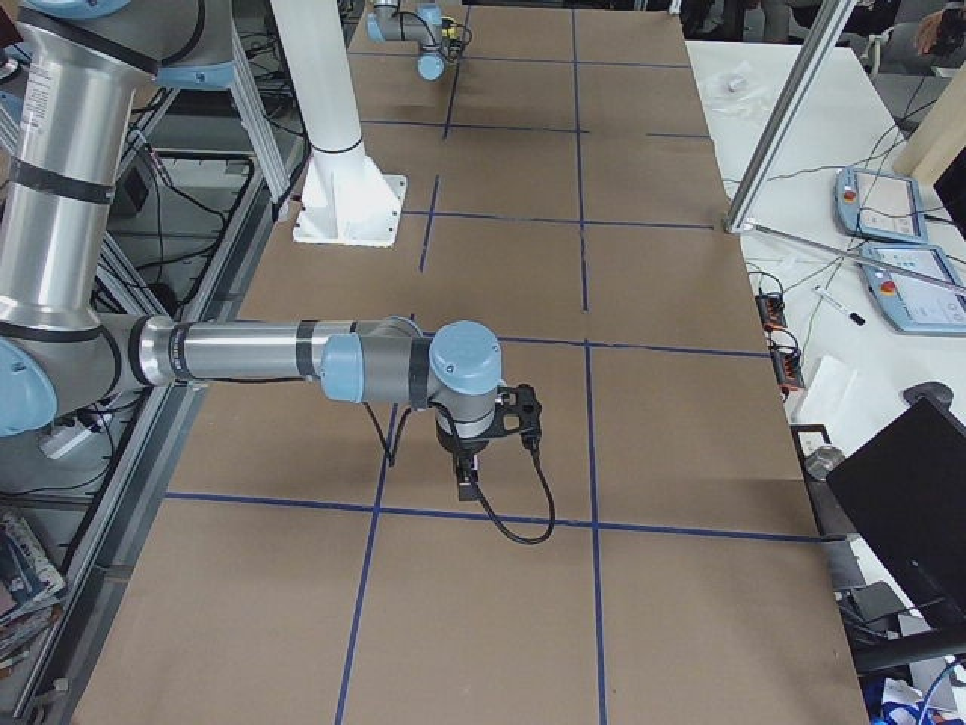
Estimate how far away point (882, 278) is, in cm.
144.4
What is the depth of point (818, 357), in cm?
133.3
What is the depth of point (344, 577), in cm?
95.6
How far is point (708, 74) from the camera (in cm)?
207.0
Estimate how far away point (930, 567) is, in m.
0.829
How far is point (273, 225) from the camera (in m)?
1.452
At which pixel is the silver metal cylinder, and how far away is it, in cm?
(818, 464), 108.0 cm
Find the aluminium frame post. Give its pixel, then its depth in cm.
(827, 24), 101.6 cm
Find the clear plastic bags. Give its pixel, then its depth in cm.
(734, 95), 195.3 cm
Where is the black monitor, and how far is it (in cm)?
(906, 485), 82.3 cm
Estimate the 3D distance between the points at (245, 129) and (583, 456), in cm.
104.1
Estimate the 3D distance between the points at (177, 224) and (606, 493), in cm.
232.4
